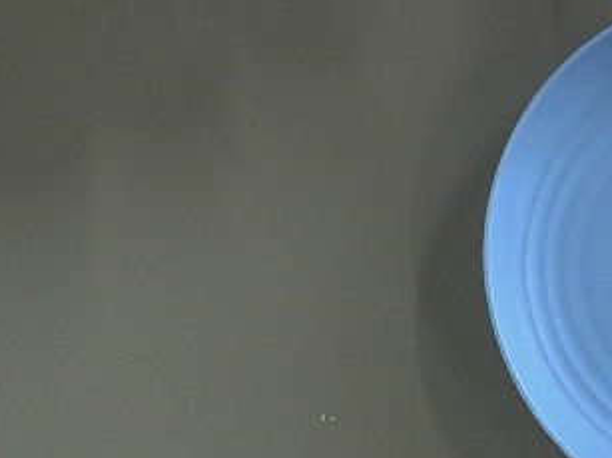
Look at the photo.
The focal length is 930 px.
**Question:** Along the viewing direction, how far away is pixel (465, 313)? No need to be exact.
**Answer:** 39 cm

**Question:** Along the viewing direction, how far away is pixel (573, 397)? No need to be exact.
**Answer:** 37 cm

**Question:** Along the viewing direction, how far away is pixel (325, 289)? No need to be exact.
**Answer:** 39 cm

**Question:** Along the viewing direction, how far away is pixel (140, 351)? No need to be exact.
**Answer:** 39 cm

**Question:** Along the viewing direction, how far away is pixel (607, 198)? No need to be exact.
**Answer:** 40 cm

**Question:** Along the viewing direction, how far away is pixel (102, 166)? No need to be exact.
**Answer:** 41 cm

